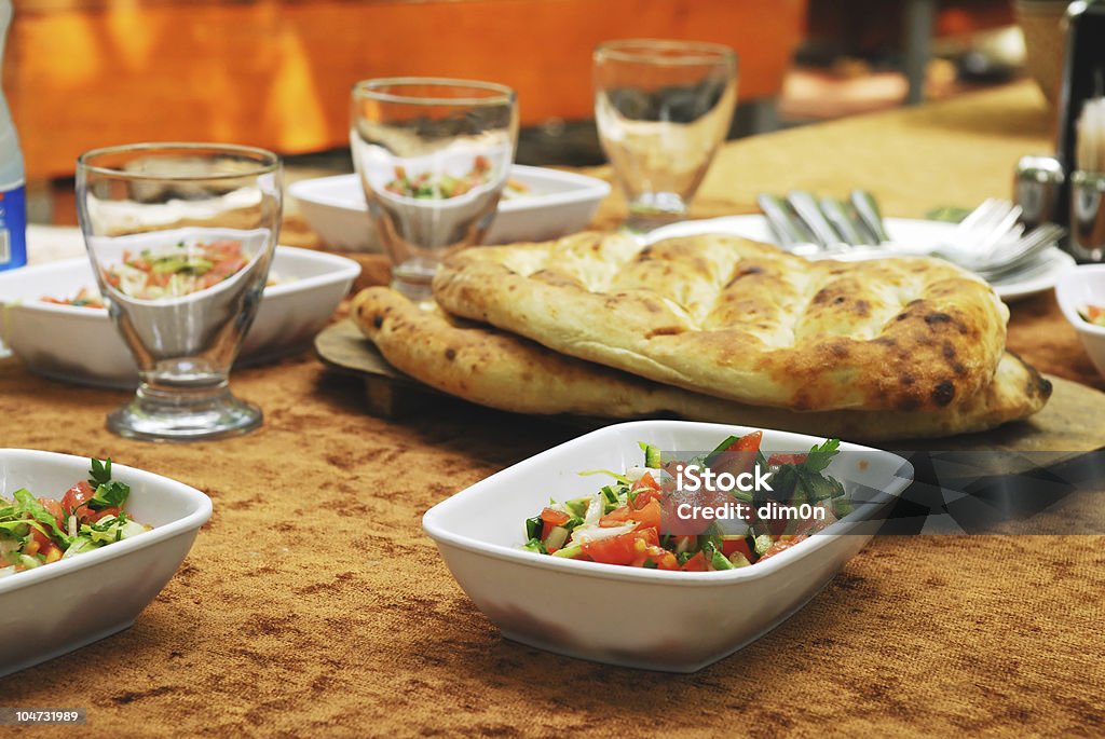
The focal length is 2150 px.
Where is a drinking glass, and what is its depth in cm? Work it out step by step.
Position in the image: (180, 274)
Edges: (176, 144), (185, 440)
Apparent size = sqrt((185 - 176)**2 + (440 - 144)**2) = 296 px
Actual size ~ 12.5 cm
Distance = focal length * actual size / apparent size = 2150 * 12.5 / 296 = 90.8 cm
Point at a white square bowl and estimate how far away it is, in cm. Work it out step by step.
Position in the image: (638, 593)
Edges: (449, 566), (870, 537)
Apparent size = sqrt((870 - 449)**2 + (566 - 537)**2) = 422 px
Actual size ~ 14.1 cm
Distance = focal length * actual size / apparent size = 2150 * 14.1 / 422 = 71.8 cm
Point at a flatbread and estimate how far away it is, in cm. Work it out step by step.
Position in the image: (640, 398)
Edges: (364, 331), (1038, 409)
Apparent size = sqrt((1038 - 364)**2 + (409 - 331)**2) = 678 px
Actual size ~ 28.0 cm
Distance = focal length * actual size / apparent size = 2150 * 28.0 / 678 = 88.8 cm
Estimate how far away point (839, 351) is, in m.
0.840
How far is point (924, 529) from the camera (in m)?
0.839
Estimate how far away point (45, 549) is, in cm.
73.6
